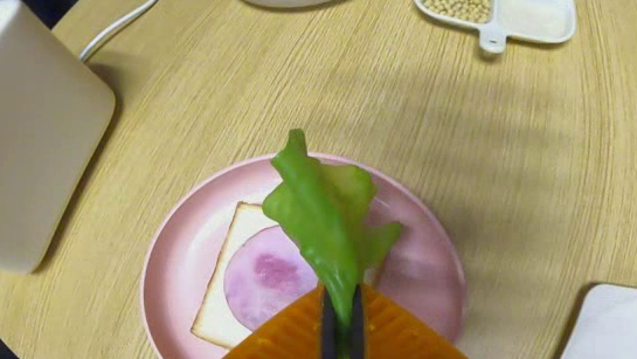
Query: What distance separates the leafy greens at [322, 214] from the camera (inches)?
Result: 6.2
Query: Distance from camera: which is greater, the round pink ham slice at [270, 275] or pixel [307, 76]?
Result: pixel [307, 76]
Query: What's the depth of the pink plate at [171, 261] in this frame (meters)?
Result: 0.245
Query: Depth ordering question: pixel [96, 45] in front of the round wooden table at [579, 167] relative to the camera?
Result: no
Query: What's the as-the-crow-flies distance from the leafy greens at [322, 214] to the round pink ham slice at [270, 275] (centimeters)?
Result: 9.0
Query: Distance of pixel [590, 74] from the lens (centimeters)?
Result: 26.5
